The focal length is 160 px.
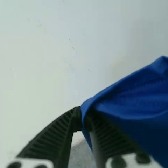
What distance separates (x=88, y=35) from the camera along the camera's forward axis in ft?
1.101

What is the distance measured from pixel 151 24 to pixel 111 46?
9.7 centimetres

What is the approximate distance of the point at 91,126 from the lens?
0.358ft

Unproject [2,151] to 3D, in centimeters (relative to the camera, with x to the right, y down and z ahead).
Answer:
(-18.4, 15.2, 36.5)

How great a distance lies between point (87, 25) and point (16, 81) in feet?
0.630

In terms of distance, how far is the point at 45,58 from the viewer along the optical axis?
342 mm

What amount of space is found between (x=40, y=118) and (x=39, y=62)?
122mm

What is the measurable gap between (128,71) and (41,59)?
189mm

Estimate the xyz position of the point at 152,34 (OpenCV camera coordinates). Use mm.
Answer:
(145, -104, 329)

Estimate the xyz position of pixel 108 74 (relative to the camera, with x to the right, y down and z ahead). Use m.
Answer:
(0.053, -0.021, 0.339)

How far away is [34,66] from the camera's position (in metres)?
0.345

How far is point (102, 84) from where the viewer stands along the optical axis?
34.0 cm

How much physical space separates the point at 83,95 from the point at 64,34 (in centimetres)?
13.5

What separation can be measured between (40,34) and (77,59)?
93mm

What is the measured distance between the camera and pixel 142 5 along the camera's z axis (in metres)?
0.324

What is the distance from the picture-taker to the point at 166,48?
13.04 inches

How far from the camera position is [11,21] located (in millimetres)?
341

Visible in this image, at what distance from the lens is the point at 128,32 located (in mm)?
331
